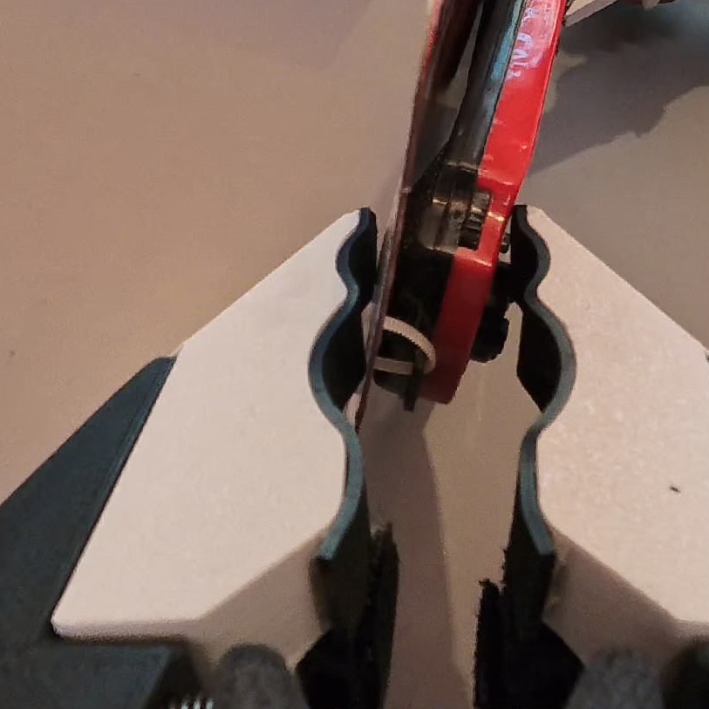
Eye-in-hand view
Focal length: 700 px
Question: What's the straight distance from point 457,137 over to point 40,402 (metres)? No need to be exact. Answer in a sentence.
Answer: From point 457,137 to point 40,402 it is 0.14 meters.

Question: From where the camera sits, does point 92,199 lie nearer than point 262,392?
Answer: no

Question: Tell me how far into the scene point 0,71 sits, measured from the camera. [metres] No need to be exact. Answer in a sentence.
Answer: Point 0,71 is at a depth of 0.24 meters.

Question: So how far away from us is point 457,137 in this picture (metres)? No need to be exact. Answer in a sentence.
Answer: From the lens, point 457,137 is about 0.14 meters away.

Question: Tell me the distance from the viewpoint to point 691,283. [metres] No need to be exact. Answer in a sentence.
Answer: In this image, the depth of point 691,283 is roughly 0.27 meters.

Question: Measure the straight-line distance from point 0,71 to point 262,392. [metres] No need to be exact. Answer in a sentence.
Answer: The distance from point 0,71 to point 262,392 is 0.21 meters.

